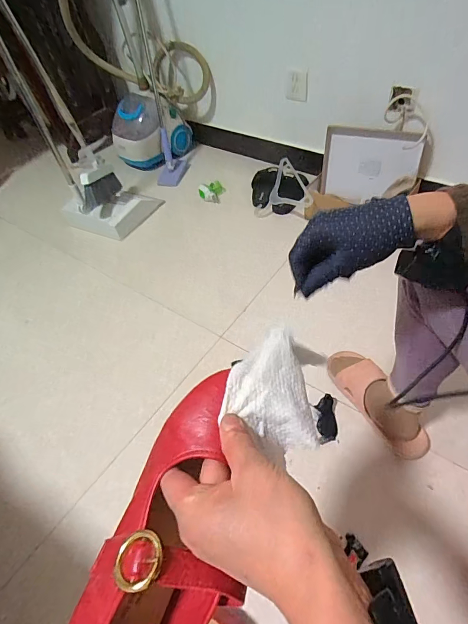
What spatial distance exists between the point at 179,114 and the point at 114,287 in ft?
2.95

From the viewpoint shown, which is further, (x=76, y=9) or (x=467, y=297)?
(x=76, y=9)

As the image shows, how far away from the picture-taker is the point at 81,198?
124.6 centimetres

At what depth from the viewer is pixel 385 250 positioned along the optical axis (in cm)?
31.3

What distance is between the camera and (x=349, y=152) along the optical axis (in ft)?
3.77

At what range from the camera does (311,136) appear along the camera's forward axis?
140.9 centimetres

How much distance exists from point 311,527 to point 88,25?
175.4 cm

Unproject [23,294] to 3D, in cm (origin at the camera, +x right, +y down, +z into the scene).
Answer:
(-65.7, -6.7, 124.3)

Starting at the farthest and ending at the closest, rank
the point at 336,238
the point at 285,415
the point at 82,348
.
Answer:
the point at 82,348 → the point at 336,238 → the point at 285,415

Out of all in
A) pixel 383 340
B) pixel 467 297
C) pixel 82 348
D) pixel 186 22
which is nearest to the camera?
pixel 467 297

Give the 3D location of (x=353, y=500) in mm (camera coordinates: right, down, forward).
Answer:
(242, 367, 695)

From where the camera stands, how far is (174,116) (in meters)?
1.57

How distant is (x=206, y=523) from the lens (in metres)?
0.22

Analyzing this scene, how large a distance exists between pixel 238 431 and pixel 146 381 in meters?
0.70

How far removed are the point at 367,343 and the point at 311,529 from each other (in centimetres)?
78.1

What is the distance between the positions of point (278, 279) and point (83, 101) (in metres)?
1.24

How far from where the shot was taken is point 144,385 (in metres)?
0.92

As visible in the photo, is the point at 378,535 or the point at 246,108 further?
the point at 246,108

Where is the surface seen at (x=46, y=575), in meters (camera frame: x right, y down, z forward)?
(-0.319, 0.462, 0.718)

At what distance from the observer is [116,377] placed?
951 millimetres

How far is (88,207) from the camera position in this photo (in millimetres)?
1242

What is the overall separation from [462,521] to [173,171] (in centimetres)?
152.3

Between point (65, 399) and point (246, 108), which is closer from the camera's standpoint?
point (65, 399)
